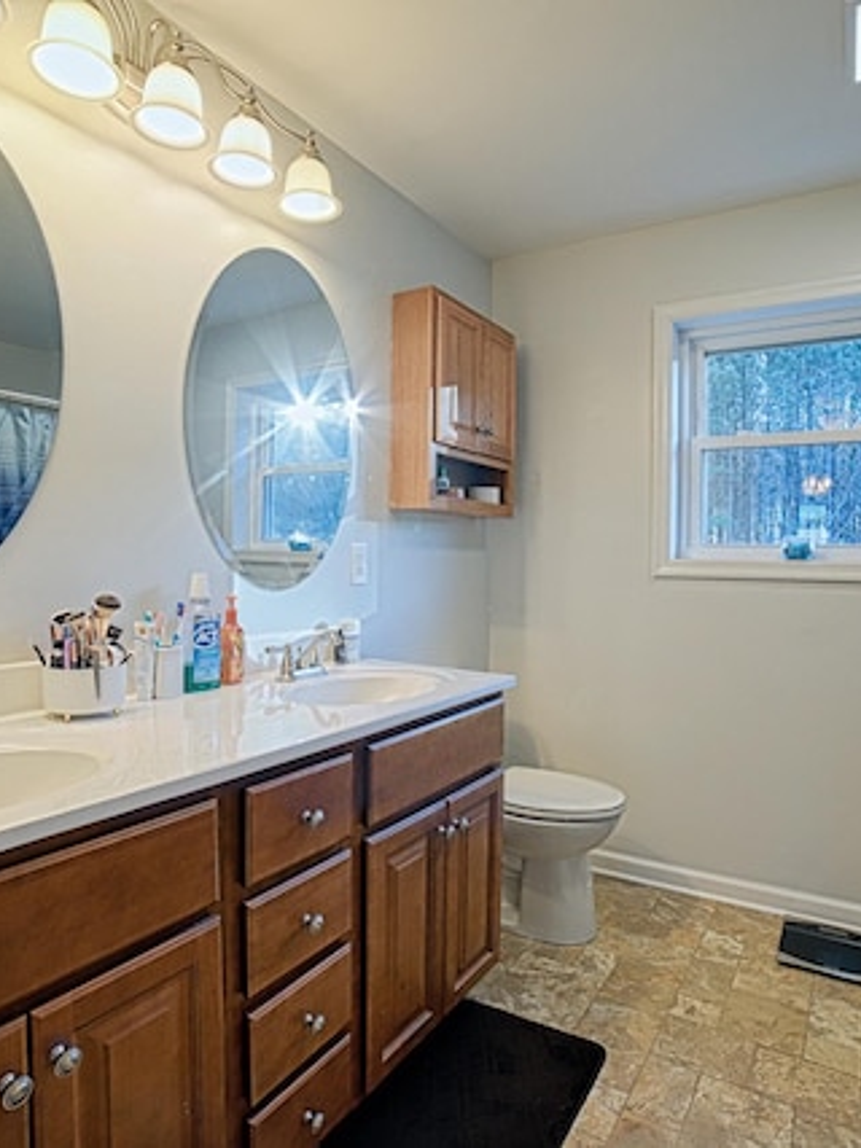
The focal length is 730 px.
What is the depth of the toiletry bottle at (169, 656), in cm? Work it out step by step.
Opposite edges: (178, 602), (174, 697)
True size ≈ 19.8 cm
Size in pixels = sqrt((178 - 174)^2 + (697 - 602)^2) = 95 px
Distance = focal length * true size / size in pixels = 730 * 19.8 / 95 = 152.1 cm
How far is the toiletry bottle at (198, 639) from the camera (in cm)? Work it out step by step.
Opposite edges: (201, 573), (200, 692)
True size ≈ 26.3 cm
Size in pixels = sqrt((201 - 200)^2 + (692 - 573)^2) = 119 px
Distance = focal length * true size / size in pixels = 730 * 26.3 / 119 = 161.3 cm
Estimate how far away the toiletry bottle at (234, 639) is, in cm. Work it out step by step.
Opposite edges: (233, 593), (233, 685)
True size ≈ 21.5 cm
Size in pixels = 685 - 593 = 92 px
Distance = focal length * true size / size in pixels = 730 * 21.5 / 92 = 170.6 cm
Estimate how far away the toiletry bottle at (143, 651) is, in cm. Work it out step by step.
Opposite edges: (144, 611), (140, 701)
True size ≈ 18.6 cm
Size in pixels = sqrt((144 - 140)^2 + (701 - 611)^2) = 90 px
Distance = focal length * true size / size in pixels = 730 * 18.6 / 90 = 150.9 cm
